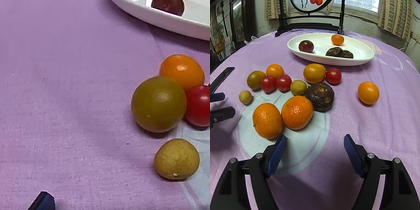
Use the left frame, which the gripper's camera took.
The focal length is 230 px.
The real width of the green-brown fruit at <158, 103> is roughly 35 mm.
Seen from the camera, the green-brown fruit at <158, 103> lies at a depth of 140 mm.
